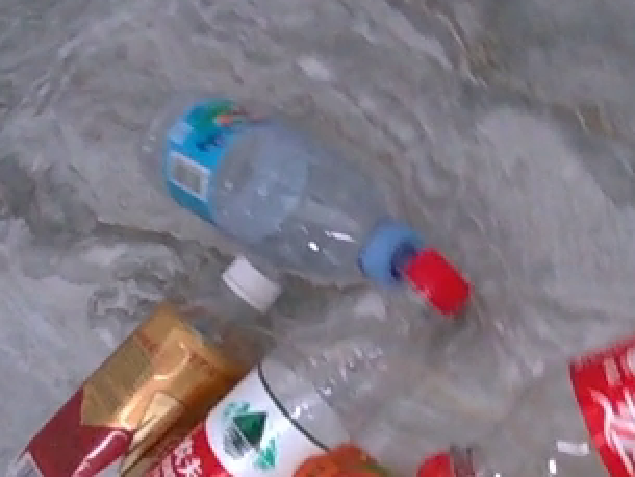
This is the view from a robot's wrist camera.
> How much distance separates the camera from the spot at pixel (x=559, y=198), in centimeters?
41.0 cm.
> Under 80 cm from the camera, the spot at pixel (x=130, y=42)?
Yes.
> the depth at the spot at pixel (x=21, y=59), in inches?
29.4 in.
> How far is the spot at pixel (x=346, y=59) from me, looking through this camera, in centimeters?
53.3 cm.
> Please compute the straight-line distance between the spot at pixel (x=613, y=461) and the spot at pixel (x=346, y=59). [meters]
0.325 m.
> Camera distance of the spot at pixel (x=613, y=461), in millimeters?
290 mm.
